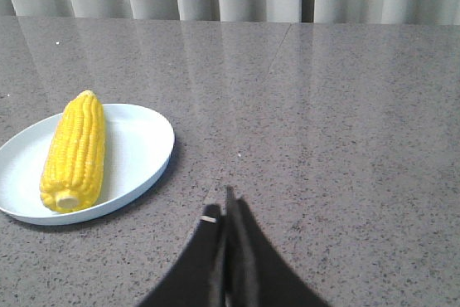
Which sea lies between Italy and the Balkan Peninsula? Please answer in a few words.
The Adriatic Sea
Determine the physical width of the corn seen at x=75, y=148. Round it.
Around 5 cm.
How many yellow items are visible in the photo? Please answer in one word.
One
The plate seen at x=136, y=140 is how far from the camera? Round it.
Around 45 cm.
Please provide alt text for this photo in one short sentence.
An ear of corn rests on a pale plate on a speckled grey surface.
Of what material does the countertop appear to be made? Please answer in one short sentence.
It appears to be made of speckled stone or a stone-like material.
